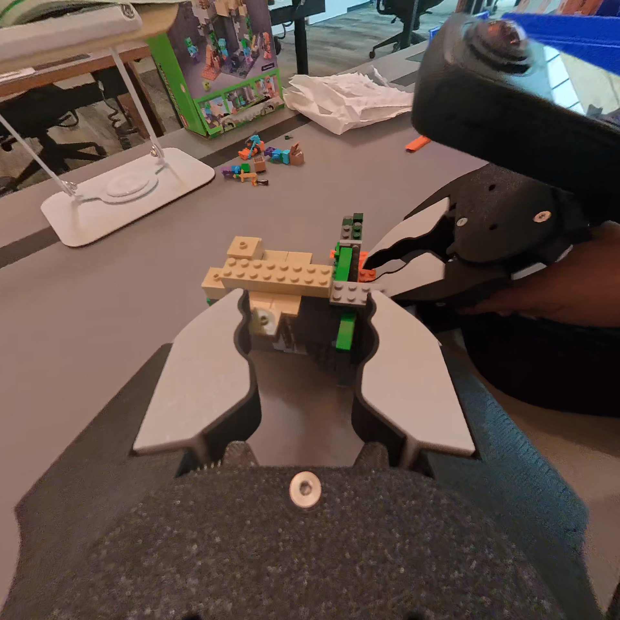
Prompt: What's the camera depth reading for the green set box at pixel (228, 67)?
Response: Around 445 mm.

Prompt: distance camera the light grey plate at pixel (350, 292)
Response: Around 150 mm.

Prompt: How far apart, point to point, are the table at pixel (100, 302) and the spot at (36, 410)?
Response: Around 111 mm.

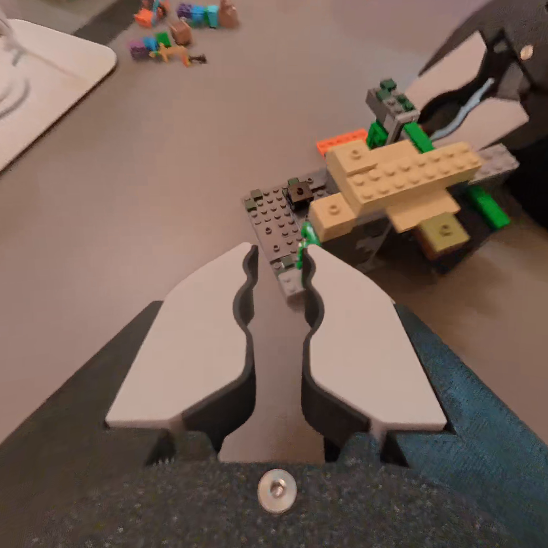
Prompt: What's the camera depth reading for the spot at (316, 352)?
Response: Around 78 mm.

Prompt: distance camera the table at pixel (108, 178)
Response: Around 270 mm.

Prompt: How far apart, point to point, are the lego build at pixel (375, 187) and the table at pixel (108, 178)?
Response: Around 227 mm.

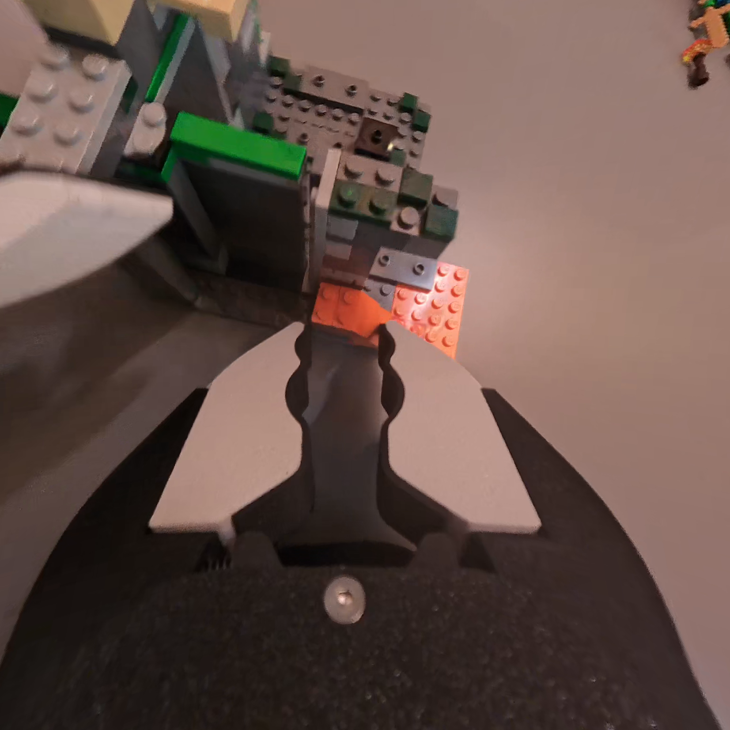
Prompt: What's the camera depth reading for the orange plate at pixel (439, 311)?
Response: Around 152 mm.

Prompt: distance camera the spot at (325, 422)
Response: Around 152 mm.

Prompt: How far apart, point to point, are the spot at (61, 121) and the orange plate at pixel (439, 311)?
Response: Around 128 mm.

